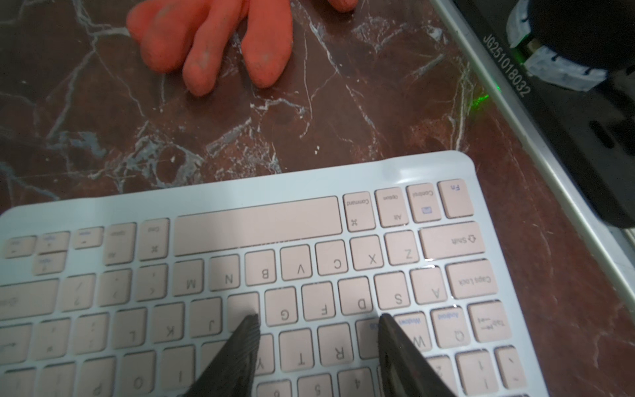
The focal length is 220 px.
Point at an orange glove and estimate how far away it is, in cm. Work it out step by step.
Location: (205, 41)
Edge pixels: (140, 48), (291, 48)
Size in pixels = 291 − 140 = 151 px
True size ≈ 8.0 cm
Distance = focal length × true size ÷ size in pixels = 220 × 8.0 ÷ 151 = 11.7 cm
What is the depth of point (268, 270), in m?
0.106
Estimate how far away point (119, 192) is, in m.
0.121
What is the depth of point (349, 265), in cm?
10.7
